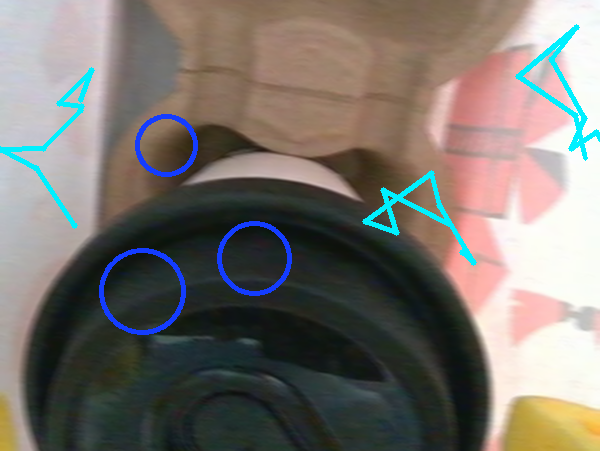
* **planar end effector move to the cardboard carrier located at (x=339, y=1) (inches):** right: 1 and up: 2
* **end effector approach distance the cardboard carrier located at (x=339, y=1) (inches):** 4
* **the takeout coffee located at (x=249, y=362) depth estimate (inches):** 3
